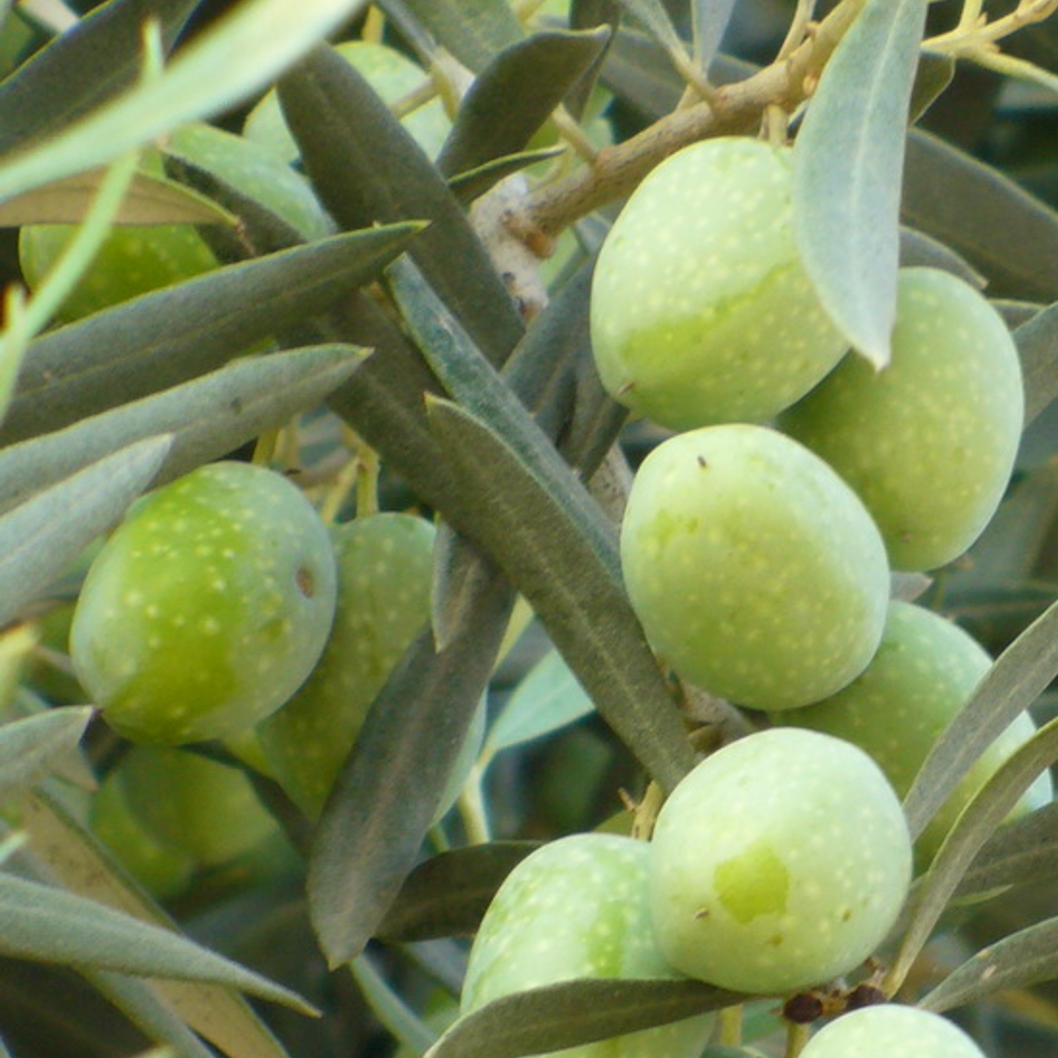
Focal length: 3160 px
The physical width of the dark shaded leaf at (565, 579) comes out to 0.8 cm.
Measured across, the narrow green leaf at (399, 775) comes to 0.8 cm.
The range from the camera to the unripe olive at (579, 943) is 22.7 cm.
